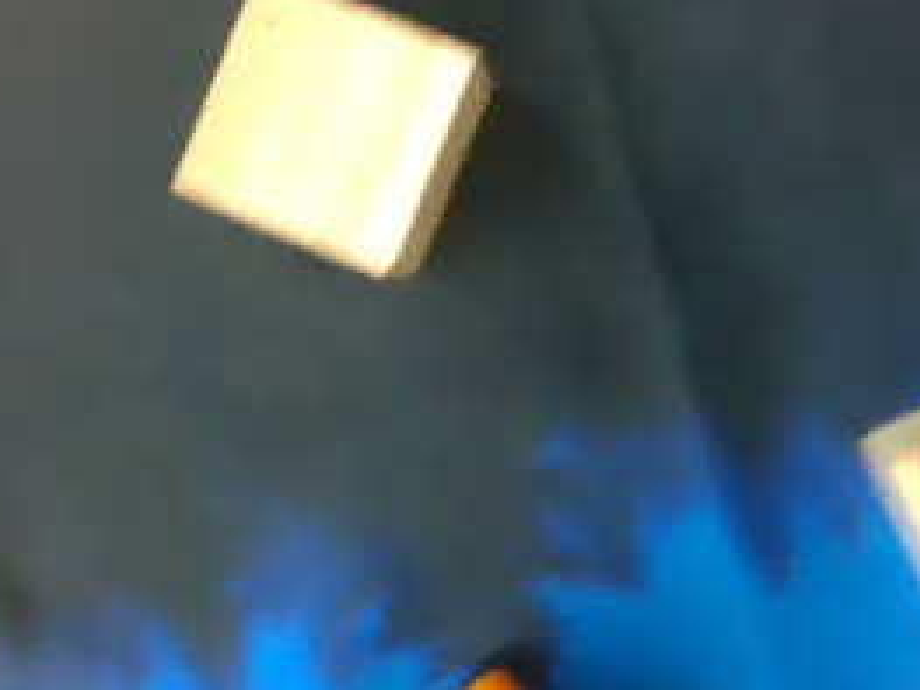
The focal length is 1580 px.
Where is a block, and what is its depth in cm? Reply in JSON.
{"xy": [344, 103], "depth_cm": 39.3}
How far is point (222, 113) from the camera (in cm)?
39.6
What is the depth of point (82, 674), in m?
0.461
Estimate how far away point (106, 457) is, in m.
0.458
